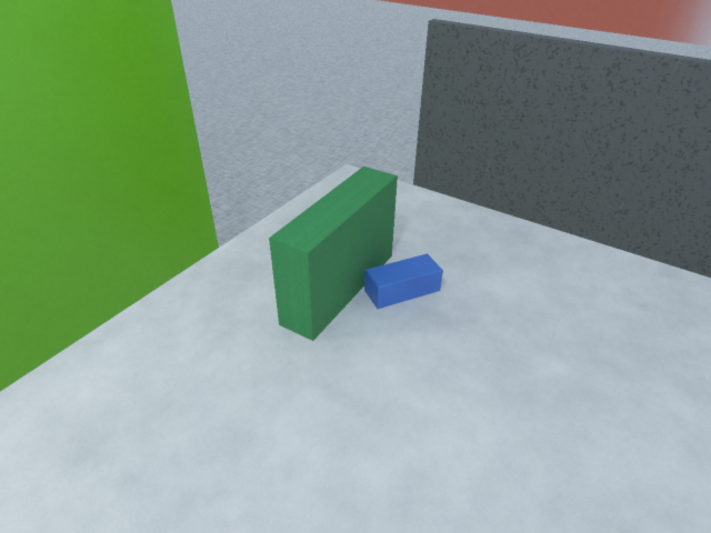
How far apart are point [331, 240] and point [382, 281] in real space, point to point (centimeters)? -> 8.5
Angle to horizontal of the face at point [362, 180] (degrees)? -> 0
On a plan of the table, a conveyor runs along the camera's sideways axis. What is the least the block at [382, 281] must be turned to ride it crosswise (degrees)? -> 66
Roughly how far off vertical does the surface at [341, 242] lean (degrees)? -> 0
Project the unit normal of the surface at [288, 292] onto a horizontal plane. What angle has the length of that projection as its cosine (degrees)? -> 0
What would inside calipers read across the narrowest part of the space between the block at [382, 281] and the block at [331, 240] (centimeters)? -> 0.4
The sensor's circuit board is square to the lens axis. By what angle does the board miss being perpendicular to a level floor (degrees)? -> 38
